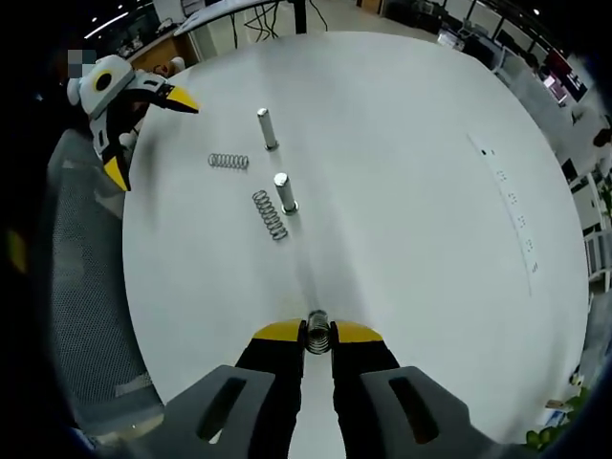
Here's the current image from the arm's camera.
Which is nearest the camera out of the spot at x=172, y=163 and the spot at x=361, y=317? Should be the spot at x=361, y=317.
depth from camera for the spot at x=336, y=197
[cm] Depth: 20.6 centimeters.
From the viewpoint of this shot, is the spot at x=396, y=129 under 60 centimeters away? yes
